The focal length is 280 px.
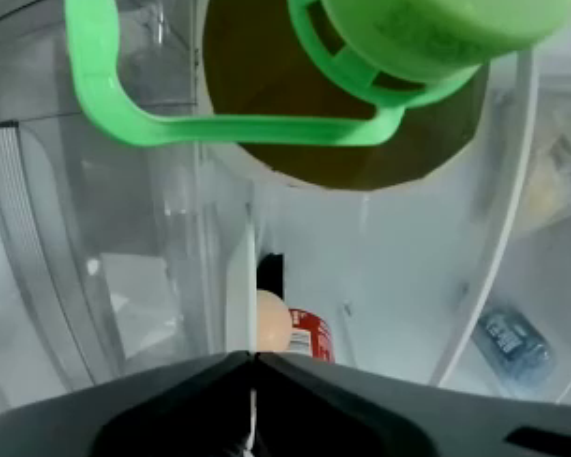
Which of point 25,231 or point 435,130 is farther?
point 25,231

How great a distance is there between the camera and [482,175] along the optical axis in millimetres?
404

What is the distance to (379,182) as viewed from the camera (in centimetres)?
8.3

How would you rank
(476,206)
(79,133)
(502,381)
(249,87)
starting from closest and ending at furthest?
(249,87) < (79,133) < (502,381) < (476,206)

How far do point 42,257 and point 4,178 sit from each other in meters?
0.047

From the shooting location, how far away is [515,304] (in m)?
0.371

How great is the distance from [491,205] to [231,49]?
0.479m

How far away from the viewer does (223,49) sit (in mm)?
68

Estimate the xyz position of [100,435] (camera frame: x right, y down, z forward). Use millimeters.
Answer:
(-40, 47, 47)

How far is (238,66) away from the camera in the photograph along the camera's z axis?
0.067 metres

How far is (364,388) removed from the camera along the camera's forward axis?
0.250 feet

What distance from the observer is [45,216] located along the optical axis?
11.7 cm

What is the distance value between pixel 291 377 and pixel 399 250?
420 mm

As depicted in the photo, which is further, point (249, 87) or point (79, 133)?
point (79, 133)

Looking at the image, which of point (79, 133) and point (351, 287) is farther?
point (351, 287)

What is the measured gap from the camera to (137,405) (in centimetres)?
6.1

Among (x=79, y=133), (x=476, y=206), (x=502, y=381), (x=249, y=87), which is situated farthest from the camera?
(x=476, y=206)

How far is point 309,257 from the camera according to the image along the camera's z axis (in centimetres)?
46.3

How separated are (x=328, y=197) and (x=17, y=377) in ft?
1.379

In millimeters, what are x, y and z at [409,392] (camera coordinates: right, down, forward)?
(35, 46, 72)

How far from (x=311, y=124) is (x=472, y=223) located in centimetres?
50.1

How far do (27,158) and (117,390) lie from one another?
116 mm

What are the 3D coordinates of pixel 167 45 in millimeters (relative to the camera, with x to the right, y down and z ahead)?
(-45, -71, 91)
